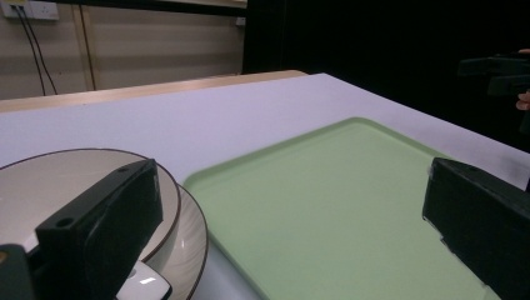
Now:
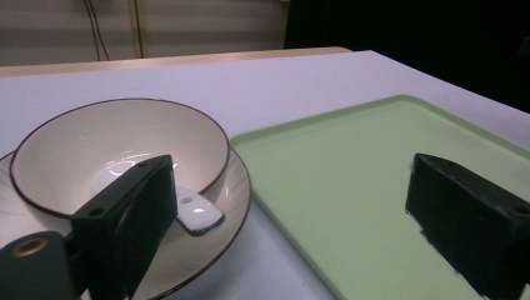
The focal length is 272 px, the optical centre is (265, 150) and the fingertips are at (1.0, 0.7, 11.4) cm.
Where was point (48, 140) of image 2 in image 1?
out of view
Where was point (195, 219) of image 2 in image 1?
[143, 290]
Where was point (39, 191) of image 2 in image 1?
out of view
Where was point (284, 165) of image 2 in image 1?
[242, 201]
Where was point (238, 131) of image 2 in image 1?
[193, 170]
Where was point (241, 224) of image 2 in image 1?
[199, 277]
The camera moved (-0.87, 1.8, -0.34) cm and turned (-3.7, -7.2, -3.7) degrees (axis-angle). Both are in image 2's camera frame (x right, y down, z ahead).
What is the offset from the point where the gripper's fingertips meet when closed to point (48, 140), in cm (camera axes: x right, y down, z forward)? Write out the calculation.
In image 1: out of view, so can't triangulate
Depth by eye ≈ 16.3 cm
Right of the camera ≈ -13.2 cm
Down from the camera ≈ -0.6 cm
Offset = (right, down, depth) − fingertips = (-13.2, -0.6, 16.3) − (1.0, 0.7, 11.4) = (-14.2, -1.3, 4.9) cm
Is that point where the fingertips would close? no
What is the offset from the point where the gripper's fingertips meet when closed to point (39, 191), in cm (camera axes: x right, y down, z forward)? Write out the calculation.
In image 1: out of view, so can't triangulate
Depth by eye ≈ 14.1 cm
Right of the camera = (x − centre x) × depth ÷ focal length = (39 − 265) × 14.1 ÷ 272 = -11.7 cm
Down from the camera = (y − centre y) × depth ÷ focal length = (191 − 150) × 14.1 ÷ 272 = 2.1 cm
Offset = (right, down, depth) − fingertips = (-11.7, 2.1, 14.1) − (1.0, 0.7, 11.4) = (-12.7, 1.4, 2.7) cm
Is that point where the fingertips would close? no
